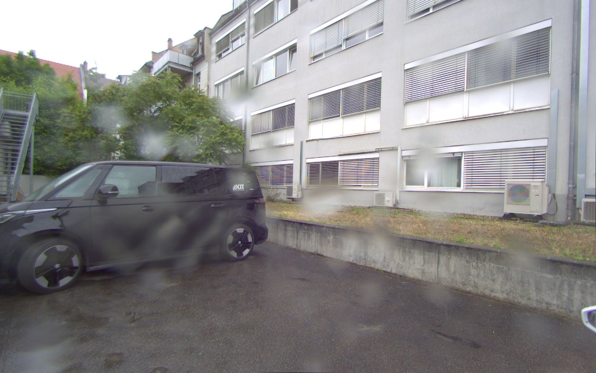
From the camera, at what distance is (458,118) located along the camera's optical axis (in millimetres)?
9815

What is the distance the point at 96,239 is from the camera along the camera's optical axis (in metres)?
4.57

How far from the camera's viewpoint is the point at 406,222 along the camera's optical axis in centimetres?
687

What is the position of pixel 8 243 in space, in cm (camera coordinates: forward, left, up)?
(393, 375, -67)

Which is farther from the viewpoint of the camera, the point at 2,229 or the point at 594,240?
the point at 594,240

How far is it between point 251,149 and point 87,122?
8.35 metres

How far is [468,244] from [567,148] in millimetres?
5533

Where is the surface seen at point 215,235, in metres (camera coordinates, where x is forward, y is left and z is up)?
(5.96, 1.64, -0.87)

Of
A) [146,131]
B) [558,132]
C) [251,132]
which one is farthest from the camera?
[251,132]

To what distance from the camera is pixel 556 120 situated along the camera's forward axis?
7.98 meters

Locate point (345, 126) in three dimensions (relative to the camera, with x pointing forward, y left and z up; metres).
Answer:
(13.54, -1.98, 2.62)

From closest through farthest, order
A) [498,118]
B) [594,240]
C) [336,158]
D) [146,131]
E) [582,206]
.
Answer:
[594,240] < [582,206] < [498,118] < [336,158] < [146,131]

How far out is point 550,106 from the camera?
7985 millimetres

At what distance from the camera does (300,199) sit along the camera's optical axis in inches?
606

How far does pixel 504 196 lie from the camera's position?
331 inches

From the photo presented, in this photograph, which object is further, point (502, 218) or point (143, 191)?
point (502, 218)

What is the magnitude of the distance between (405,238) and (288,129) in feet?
40.0

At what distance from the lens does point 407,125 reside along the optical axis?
11082mm

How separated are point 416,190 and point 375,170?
1.94 meters

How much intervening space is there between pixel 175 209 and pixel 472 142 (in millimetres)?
8764

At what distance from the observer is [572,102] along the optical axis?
25.4 ft

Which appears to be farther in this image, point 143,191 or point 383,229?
point 383,229

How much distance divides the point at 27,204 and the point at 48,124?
1802cm
